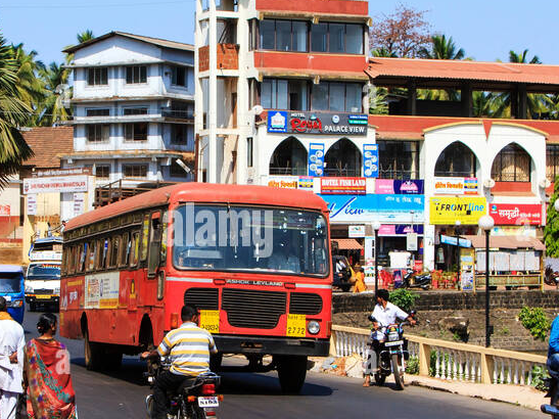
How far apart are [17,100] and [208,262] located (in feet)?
158

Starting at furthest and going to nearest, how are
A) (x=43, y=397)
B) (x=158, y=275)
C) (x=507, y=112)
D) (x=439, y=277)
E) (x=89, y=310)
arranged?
(x=507, y=112)
(x=439, y=277)
(x=89, y=310)
(x=158, y=275)
(x=43, y=397)

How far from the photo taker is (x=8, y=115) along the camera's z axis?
213 ft

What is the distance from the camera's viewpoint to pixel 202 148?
66.9 m

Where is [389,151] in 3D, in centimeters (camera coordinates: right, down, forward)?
(590, -308, 6458)

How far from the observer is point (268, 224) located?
20.4 meters

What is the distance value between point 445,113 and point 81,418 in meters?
52.9

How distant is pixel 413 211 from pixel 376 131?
4.63 metres

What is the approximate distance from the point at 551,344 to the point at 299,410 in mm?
4129

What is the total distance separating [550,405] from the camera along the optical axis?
16.4 m

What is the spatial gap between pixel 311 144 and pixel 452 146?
8.34 metres

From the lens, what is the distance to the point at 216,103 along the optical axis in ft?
210

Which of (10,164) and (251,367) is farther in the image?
(10,164)

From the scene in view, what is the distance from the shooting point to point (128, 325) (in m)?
22.0

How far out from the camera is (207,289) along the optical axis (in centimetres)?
1958

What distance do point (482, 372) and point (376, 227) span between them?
127ft

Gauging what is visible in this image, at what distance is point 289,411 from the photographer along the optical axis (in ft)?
60.1

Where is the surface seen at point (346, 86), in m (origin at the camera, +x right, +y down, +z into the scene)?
(3.53, -6.48, 63.59)

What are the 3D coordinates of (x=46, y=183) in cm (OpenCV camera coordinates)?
(-1387, -156, 7046)

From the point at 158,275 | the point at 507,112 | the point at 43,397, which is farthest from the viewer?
the point at 507,112

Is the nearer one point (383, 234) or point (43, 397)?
point (43, 397)

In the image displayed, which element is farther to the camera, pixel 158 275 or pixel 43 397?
pixel 158 275

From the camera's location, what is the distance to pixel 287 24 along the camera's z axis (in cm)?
6292
